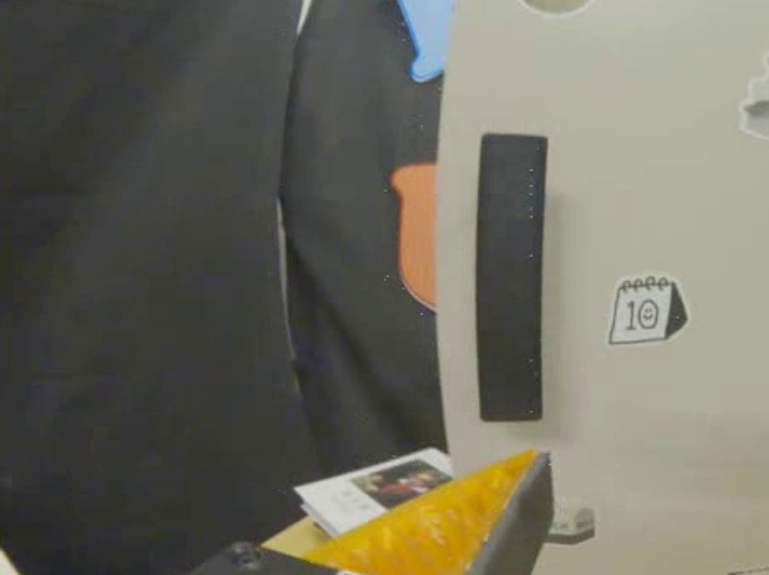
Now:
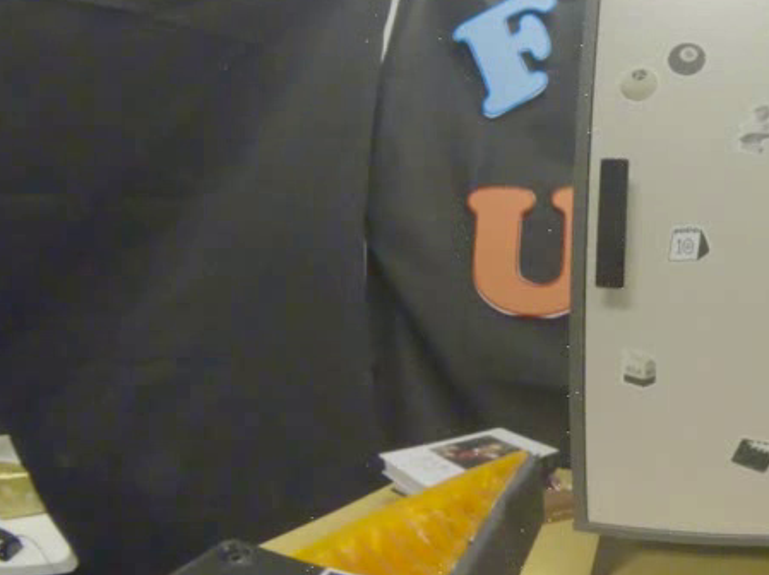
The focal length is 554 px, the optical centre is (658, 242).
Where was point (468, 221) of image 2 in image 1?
[394, 204]
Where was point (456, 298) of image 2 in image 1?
[382, 293]
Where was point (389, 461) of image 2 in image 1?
[304, 495]
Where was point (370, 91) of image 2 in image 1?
[287, 58]
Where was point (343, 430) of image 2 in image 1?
[272, 445]
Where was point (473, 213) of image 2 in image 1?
[399, 193]
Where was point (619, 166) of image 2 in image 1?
[536, 162]
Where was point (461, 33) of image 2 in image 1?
out of view
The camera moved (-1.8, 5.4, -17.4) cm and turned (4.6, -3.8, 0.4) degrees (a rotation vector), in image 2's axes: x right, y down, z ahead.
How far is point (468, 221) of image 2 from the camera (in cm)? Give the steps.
Same point in image 1: (394, 204)
Lens distortion: too large to triangulate
Depth ≈ 118.5 cm
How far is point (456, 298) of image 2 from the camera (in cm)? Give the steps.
Same point in image 1: (382, 293)
Lens distortion: too large to triangulate
Depth ≈ 117.7 cm
